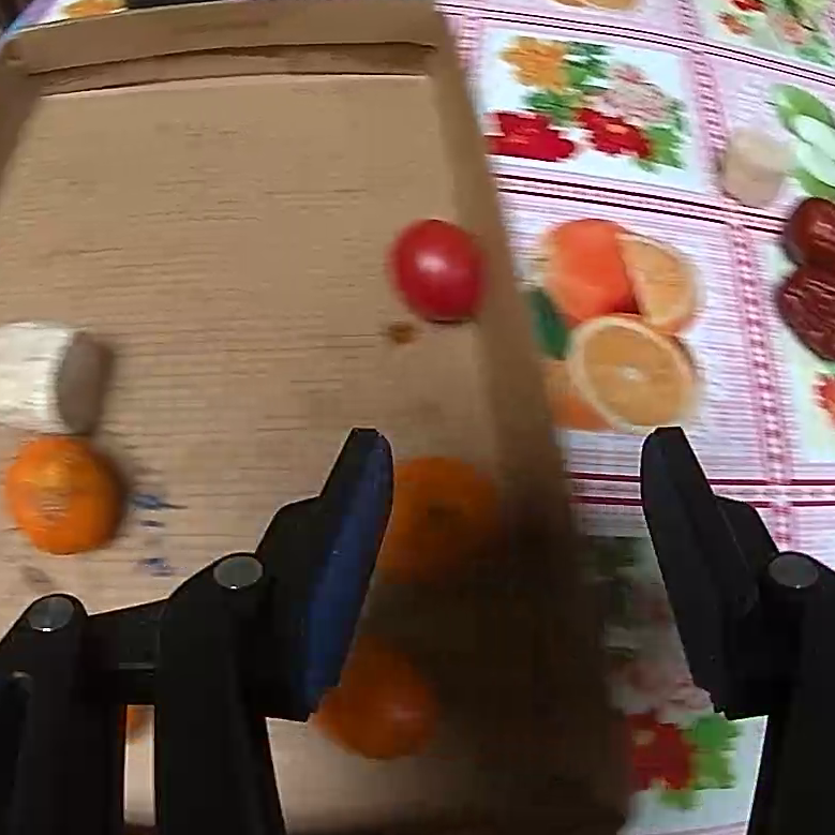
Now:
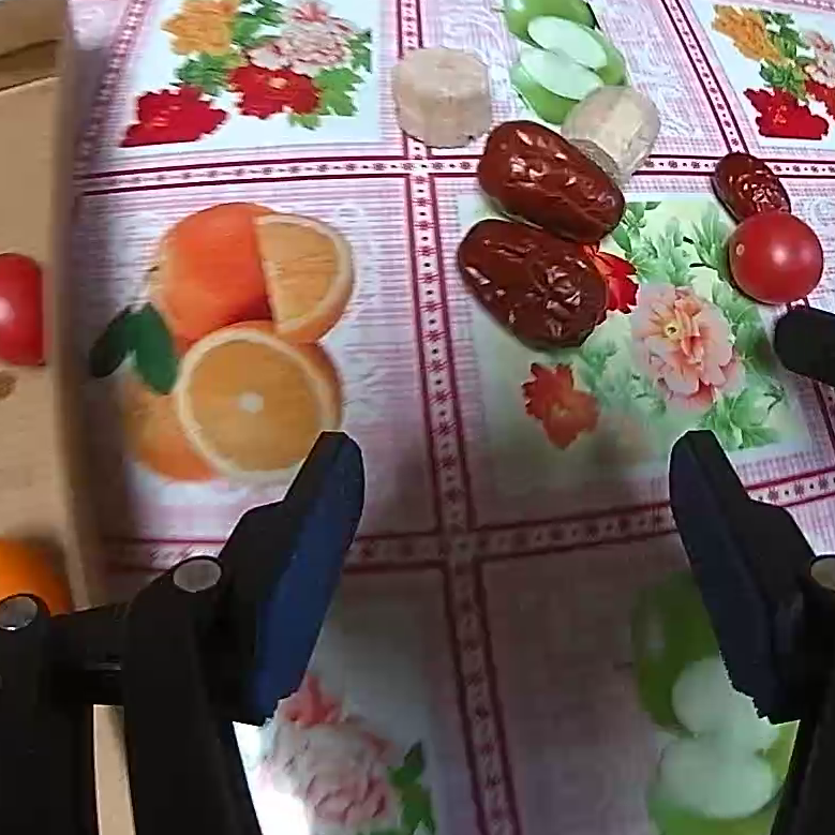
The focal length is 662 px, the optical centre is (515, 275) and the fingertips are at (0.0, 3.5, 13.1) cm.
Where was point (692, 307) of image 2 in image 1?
out of view
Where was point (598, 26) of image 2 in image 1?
out of view
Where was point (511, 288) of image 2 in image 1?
[818, 319]
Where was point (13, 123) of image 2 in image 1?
[378, 108]
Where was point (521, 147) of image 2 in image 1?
[824, 218]
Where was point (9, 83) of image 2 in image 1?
[361, 69]
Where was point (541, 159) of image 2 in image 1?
out of view
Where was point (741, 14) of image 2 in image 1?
out of view
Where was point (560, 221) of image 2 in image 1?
out of view
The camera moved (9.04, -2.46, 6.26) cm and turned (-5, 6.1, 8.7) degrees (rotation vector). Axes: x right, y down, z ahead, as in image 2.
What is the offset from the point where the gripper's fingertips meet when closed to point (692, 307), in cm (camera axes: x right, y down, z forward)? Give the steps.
In image 1: out of view, so can't triangulate
Estimated depth ~ 20.5 cm
Right of the camera ~ 5.7 cm
Down from the camera ~ 1.0 cm
From the fingertips = (right, down, depth) - fingertips = (5.7, 1.0, 20.5) - (0.0, 3.5, 13.1) = (5.7, -2.5, 7.4) cm
Between the fingers? no
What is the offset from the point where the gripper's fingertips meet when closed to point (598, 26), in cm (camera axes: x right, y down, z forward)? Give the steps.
In image 1: out of view, so can't triangulate
Estimated depth ~ 27.0 cm
Right of the camera ~ 3.6 cm
Down from the camera ~ -10.8 cm
From the fingertips = (right, down, depth) - fingertips = (3.6, -10.8, 27.0) - (0.0, 3.5, 13.1) = (3.6, -14.3, 13.9) cm
Between the fingers? no
